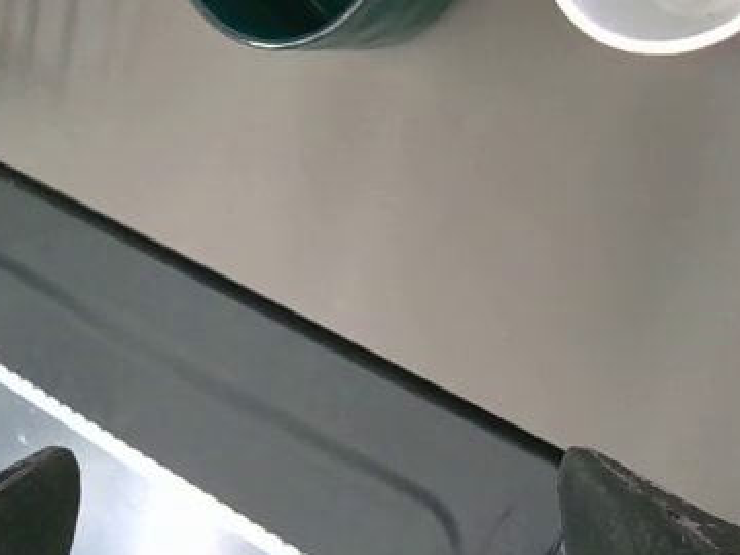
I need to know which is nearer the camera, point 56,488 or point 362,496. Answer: point 56,488
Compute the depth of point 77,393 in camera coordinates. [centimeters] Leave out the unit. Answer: 47.0
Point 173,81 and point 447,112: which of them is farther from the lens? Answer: point 173,81
